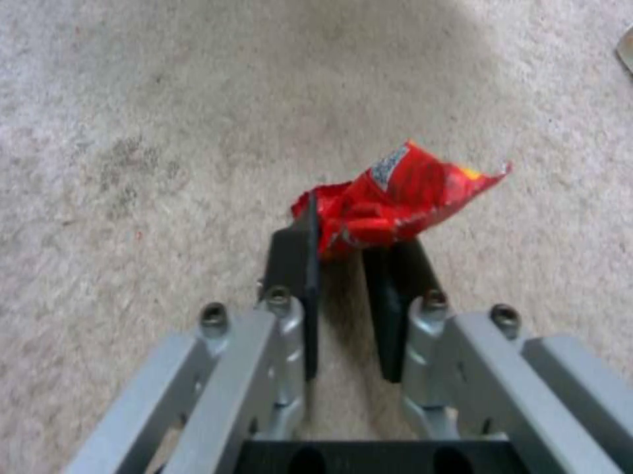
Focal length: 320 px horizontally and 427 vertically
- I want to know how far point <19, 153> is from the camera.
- Its depth is about 134mm.
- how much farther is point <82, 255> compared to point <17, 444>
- The gap is 26mm.
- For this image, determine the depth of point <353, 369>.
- Close to 122mm.
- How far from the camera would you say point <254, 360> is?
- 65mm, roughly.
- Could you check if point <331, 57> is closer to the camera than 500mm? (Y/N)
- Y
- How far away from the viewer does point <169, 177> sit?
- 141mm.
